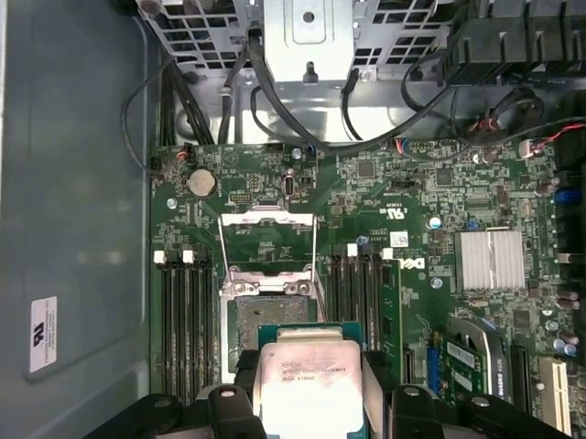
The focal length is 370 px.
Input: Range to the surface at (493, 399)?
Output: 10.6 centimeters
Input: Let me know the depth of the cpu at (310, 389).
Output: 14.9 centimeters
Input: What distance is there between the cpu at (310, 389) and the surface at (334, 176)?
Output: 16.3 centimeters
